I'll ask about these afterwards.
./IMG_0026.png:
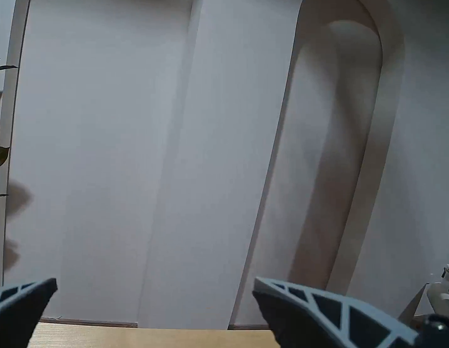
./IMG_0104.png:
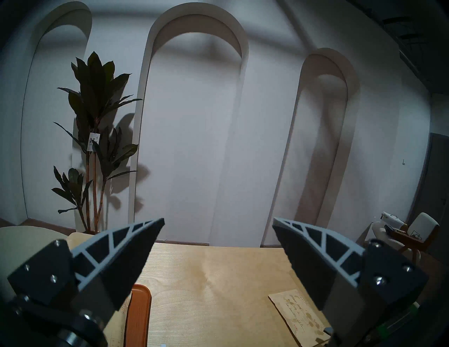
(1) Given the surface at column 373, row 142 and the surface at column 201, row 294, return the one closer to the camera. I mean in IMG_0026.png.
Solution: The surface at column 201, row 294.
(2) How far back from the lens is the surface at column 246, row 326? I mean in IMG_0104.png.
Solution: Roughly 0.3 metres.
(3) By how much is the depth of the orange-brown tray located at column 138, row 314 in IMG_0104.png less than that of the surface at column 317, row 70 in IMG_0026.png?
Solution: 1.6 metres.
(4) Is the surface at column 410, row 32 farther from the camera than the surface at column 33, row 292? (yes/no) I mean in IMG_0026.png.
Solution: Yes.
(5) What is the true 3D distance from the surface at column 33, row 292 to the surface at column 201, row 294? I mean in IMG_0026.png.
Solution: Roughly 1.7 metres.
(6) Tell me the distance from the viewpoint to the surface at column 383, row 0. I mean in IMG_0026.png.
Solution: Roughly 1.8 metres.
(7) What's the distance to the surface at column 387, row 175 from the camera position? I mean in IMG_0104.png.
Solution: Roughly 1.9 metres.
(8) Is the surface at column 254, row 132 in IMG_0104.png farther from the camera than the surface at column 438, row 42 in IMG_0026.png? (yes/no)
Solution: No.
